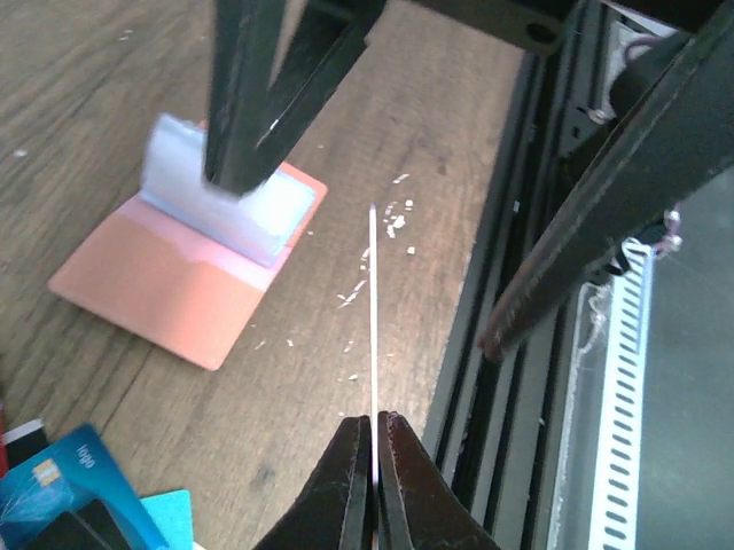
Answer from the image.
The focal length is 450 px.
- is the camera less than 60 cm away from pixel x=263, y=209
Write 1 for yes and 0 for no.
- 1
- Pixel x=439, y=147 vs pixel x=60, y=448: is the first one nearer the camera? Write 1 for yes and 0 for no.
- 0
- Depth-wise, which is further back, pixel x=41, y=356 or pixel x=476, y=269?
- Pixel x=476, y=269.
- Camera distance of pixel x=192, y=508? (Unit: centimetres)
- About 24.1 cm.
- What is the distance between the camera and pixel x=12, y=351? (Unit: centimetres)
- About 24.2 cm.
